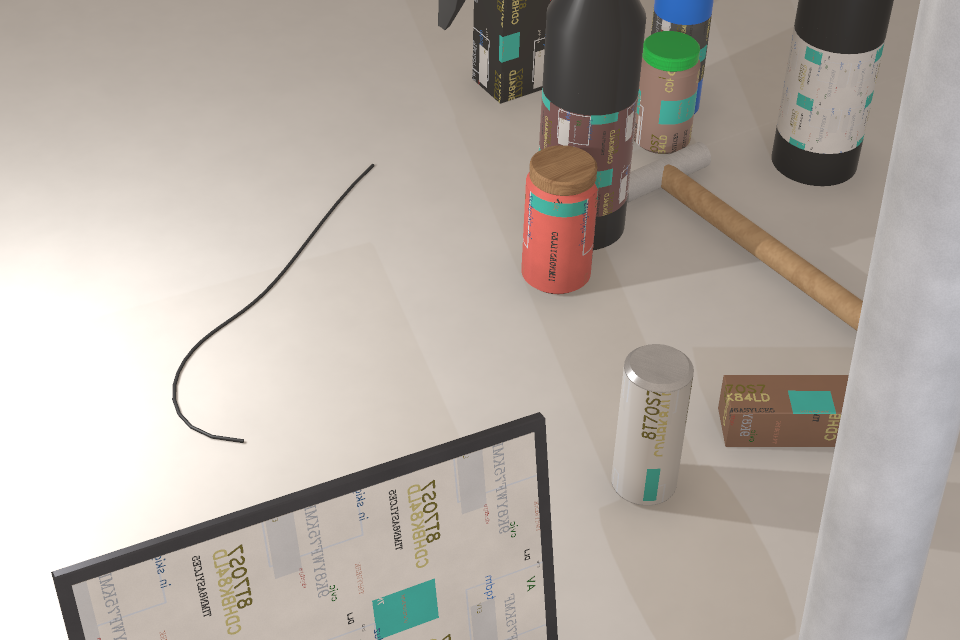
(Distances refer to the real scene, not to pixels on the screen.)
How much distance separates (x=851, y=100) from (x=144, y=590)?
34.96 inches

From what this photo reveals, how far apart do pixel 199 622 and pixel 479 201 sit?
0.675m

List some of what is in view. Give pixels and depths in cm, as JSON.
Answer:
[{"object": "can", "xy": [651, 423], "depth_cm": 120.9}, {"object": "jar", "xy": [559, 219], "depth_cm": 140.5}]

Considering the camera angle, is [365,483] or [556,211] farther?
[556,211]

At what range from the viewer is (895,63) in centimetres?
178.7

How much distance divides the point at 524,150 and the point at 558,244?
24.5 cm

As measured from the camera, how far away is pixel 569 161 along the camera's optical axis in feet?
4.618

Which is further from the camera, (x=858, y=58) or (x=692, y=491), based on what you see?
(x=858, y=58)

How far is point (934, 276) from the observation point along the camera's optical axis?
73.4cm

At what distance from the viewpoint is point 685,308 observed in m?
1.459

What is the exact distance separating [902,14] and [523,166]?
0.554 meters

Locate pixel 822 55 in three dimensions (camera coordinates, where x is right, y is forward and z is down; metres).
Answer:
(0.326, 1.513, -0.252)

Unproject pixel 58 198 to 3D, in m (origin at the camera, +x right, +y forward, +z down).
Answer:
(-0.415, 1.563, -0.120)

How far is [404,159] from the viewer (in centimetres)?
162.6

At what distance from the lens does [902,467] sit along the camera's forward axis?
80.8 cm

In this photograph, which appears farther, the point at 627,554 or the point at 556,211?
the point at 556,211

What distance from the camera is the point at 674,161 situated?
5.217 ft

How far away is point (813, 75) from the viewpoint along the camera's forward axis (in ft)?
5.023
